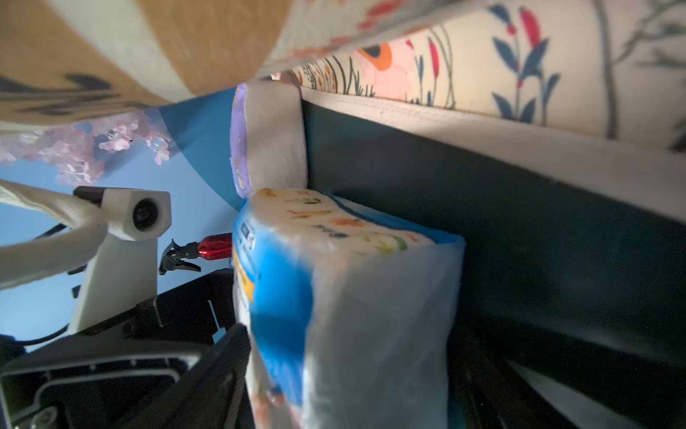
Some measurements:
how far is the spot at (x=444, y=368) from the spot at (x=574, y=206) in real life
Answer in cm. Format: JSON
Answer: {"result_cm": 6.4}
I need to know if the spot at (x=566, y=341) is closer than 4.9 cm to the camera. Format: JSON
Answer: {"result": false}
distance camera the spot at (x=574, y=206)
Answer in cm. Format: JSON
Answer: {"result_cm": 6.3}
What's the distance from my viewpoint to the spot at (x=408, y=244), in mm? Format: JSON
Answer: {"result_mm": 74}
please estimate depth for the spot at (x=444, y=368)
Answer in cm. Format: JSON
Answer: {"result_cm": 8.6}
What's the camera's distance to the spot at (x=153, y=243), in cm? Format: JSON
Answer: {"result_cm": 17.2}
